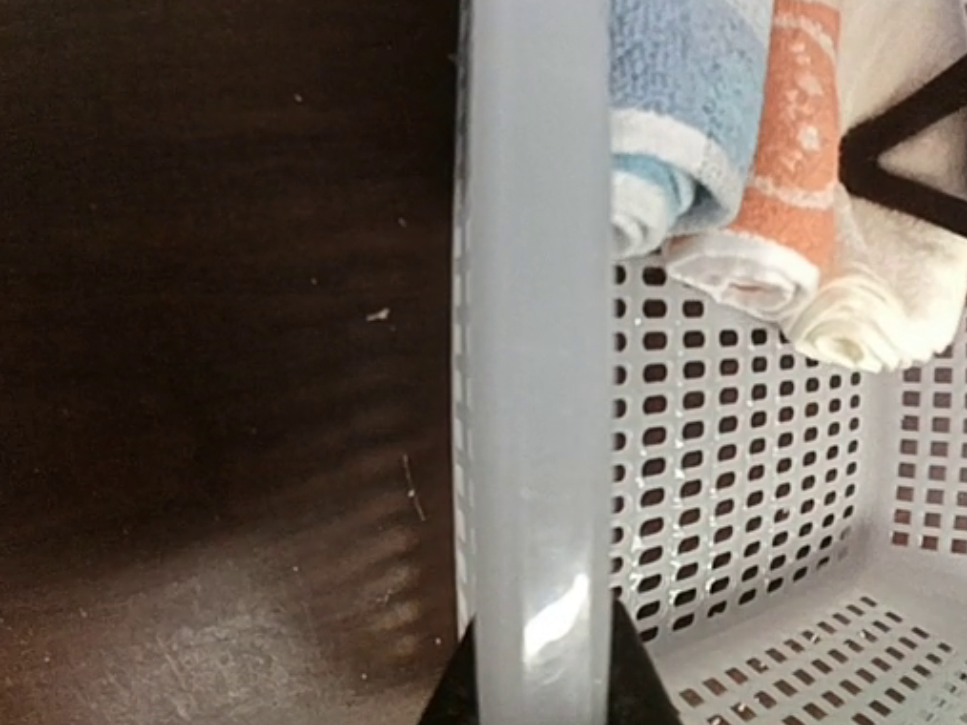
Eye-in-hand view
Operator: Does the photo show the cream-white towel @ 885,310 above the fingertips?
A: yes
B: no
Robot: A
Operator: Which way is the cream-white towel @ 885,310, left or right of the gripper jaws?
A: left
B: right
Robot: B
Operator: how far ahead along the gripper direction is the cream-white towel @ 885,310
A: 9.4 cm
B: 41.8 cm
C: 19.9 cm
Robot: A
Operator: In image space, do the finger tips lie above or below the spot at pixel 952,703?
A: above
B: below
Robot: A
